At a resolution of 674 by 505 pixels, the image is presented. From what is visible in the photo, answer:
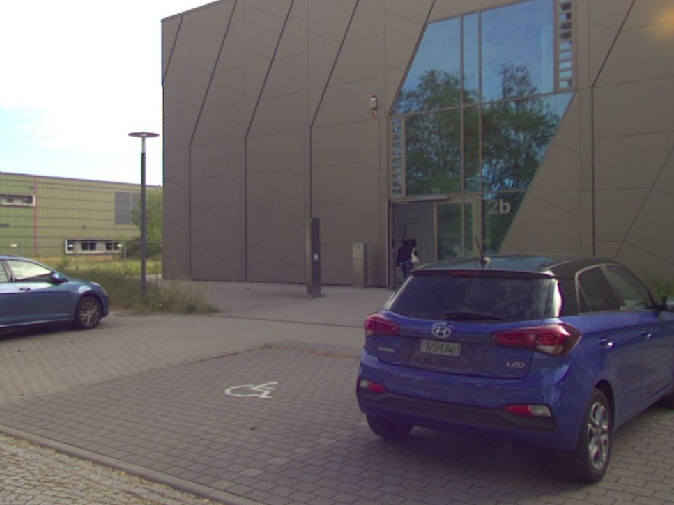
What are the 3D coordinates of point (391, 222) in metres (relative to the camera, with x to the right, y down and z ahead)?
(1.41, -0.80, 19.38)

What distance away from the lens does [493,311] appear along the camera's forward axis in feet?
16.7

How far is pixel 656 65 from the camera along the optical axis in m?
17.1

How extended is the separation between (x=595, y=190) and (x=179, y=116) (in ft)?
48.6

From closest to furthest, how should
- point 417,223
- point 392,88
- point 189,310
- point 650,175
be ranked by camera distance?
point 189,310, point 650,175, point 392,88, point 417,223

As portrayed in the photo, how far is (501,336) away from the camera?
4787mm

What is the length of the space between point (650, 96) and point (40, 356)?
1450 centimetres

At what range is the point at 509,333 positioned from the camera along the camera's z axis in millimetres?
4867

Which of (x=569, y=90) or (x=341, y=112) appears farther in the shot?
(x=341, y=112)

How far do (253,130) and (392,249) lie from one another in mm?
7124

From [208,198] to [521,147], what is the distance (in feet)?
77.1

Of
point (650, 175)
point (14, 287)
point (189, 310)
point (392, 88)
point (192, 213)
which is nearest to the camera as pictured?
point (14, 287)

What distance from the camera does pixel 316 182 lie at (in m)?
22.3

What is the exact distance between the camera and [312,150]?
22330 mm

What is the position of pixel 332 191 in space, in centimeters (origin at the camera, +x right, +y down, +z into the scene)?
(-18, -184, 2178)

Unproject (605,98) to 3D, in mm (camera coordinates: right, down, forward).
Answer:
(6270, -3584, 17671)

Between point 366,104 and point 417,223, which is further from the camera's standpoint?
point 417,223

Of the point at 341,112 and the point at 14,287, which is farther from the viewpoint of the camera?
the point at 341,112

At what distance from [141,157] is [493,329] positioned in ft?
43.3

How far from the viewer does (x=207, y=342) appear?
36.3 feet

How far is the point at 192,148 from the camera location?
82.9 ft

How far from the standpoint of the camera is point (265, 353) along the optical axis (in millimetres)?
10045

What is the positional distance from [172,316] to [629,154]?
11.2 m
